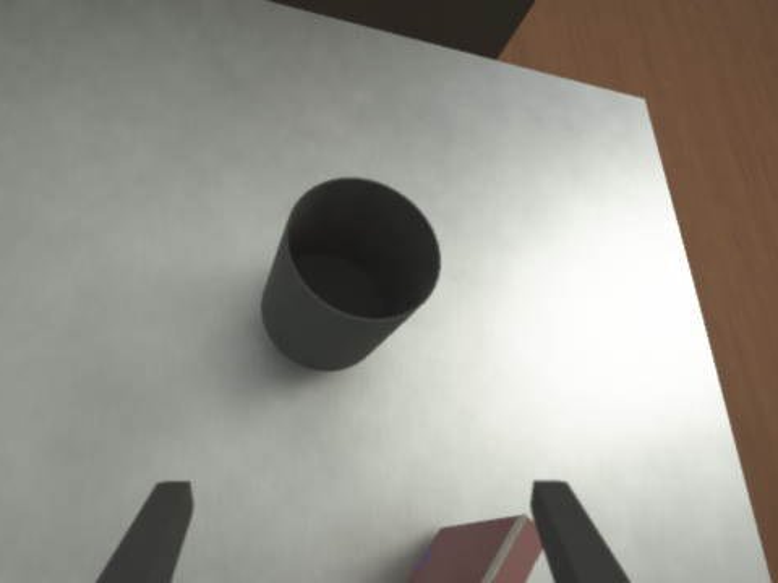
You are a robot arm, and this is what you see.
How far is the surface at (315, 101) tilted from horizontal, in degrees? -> approx. 0 degrees
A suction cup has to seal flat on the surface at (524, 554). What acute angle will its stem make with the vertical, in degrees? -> approx. 0 degrees
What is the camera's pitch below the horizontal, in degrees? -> approx. 58 degrees
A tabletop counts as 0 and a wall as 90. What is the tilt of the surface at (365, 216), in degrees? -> approx. 89 degrees
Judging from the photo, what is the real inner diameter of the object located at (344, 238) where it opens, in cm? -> approx. 7.1 cm
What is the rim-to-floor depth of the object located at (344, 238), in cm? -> approx. 7.4 cm
